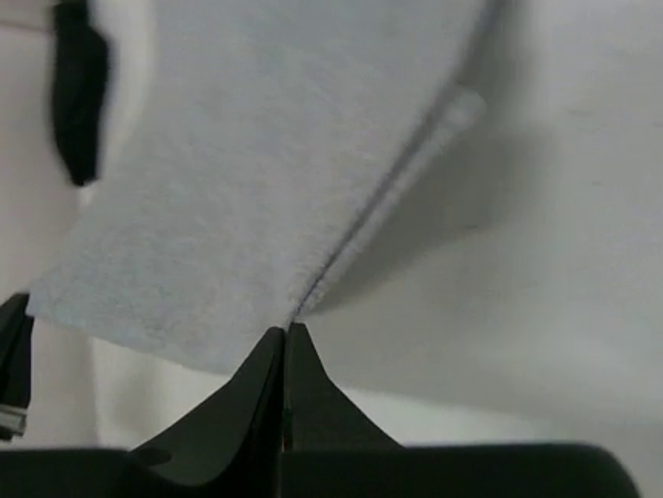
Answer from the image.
how much farther pixel (384, 93) is than pixel (645, 76):
81 mm
pixel (369, 378) depth estimate:
283 mm
camera-to-pixel (423, 107) distance:
240 mm
closer: pixel (265, 370) or pixel (525, 333):
Pixel (265, 370)
depth of pixel (150, 463):
67 mm
